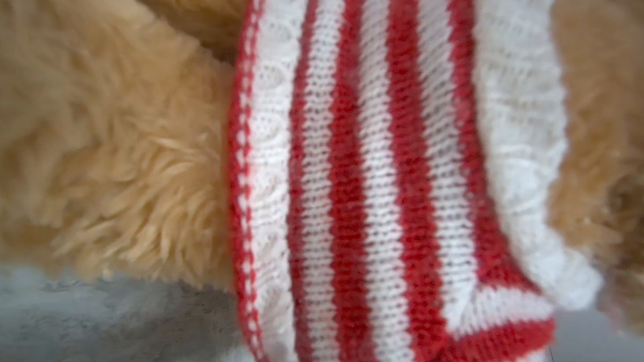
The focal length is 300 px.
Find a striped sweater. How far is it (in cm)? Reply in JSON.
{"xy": [406, 270], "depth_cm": 5.6}
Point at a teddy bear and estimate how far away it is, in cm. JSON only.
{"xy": [513, 164], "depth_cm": 5.2}
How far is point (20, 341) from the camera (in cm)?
7.6
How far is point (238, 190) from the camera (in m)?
0.057
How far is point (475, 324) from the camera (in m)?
0.056
